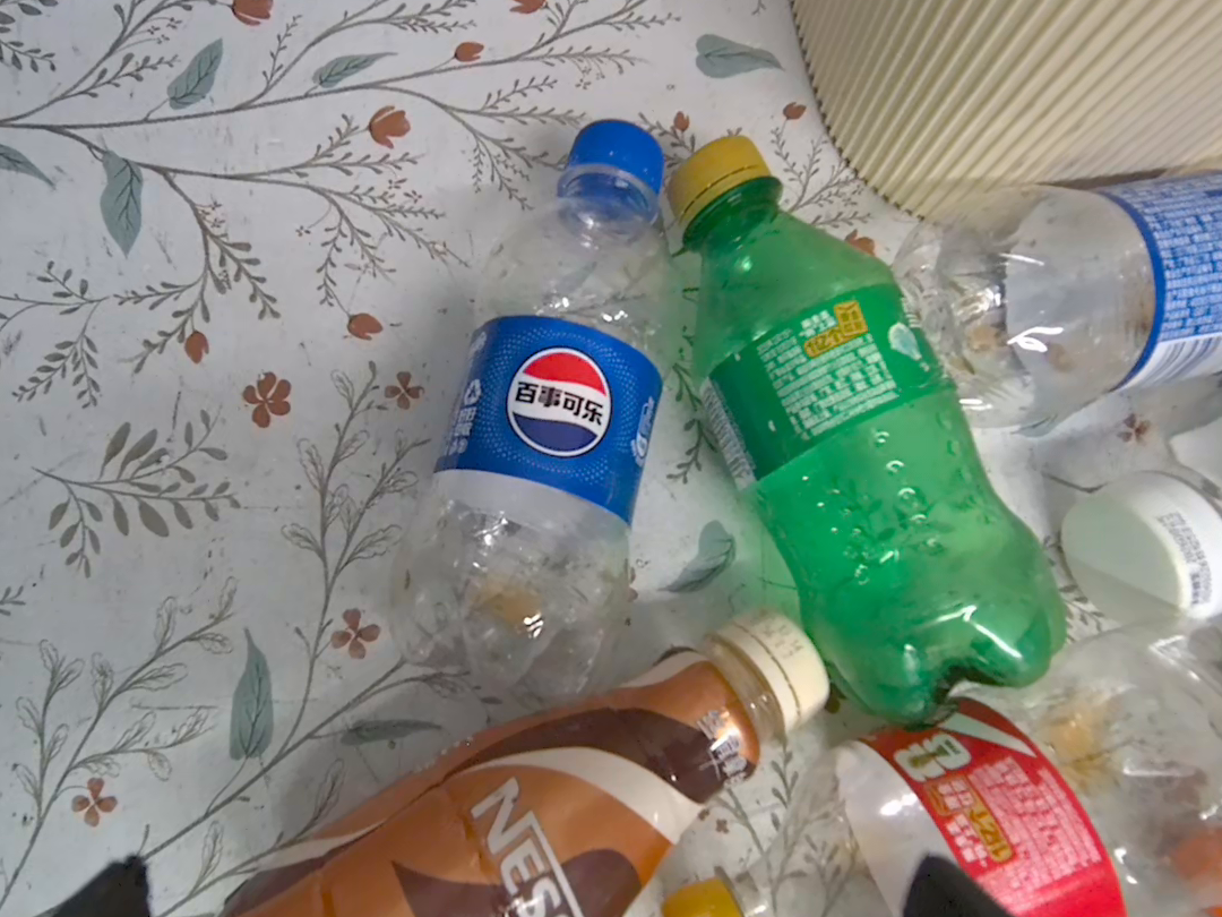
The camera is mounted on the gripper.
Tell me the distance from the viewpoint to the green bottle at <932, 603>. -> Approx. 18.3 centimeters.
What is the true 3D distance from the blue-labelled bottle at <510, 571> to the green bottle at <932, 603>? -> Approx. 10.2 centimeters.
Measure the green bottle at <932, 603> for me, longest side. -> Approx. 15.3 centimeters.
